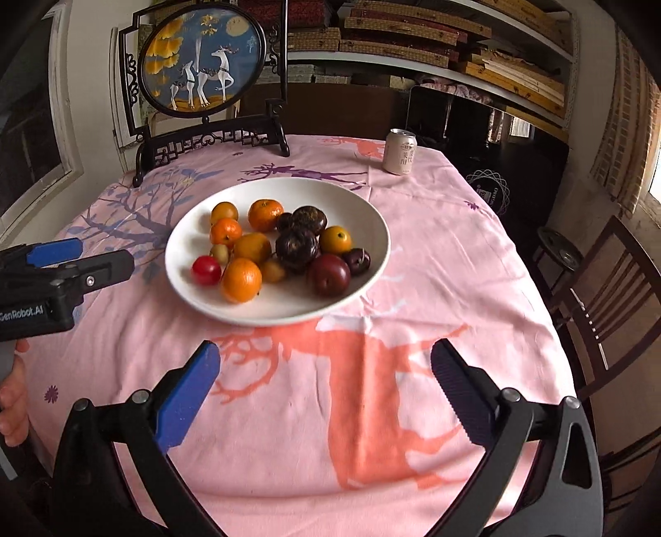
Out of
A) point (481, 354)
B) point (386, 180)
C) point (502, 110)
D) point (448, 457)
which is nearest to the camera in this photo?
point (448, 457)

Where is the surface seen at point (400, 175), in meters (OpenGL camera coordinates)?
(0.151, 0.194, -0.484)

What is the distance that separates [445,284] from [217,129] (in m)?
0.586

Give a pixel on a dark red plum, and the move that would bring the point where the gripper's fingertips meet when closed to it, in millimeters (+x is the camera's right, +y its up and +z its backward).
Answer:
(328, 275), offset (0, 32, -94)

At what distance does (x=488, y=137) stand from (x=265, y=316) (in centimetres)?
128.1

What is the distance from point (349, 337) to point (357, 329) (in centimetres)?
1.2

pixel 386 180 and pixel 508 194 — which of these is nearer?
pixel 386 180

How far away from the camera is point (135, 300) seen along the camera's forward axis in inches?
8.98

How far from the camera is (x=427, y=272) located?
27.8 cm

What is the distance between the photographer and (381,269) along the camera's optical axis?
0.771ft

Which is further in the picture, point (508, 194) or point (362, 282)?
point (508, 194)

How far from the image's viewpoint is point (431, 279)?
26.9 centimetres

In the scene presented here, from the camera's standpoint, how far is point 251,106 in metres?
1.081

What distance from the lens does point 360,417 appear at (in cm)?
16.7

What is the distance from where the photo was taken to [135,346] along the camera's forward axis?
190mm

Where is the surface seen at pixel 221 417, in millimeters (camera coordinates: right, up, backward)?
(-82, -115, -160)

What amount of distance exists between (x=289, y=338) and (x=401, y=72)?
53.62 inches

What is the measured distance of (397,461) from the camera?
5.53 inches
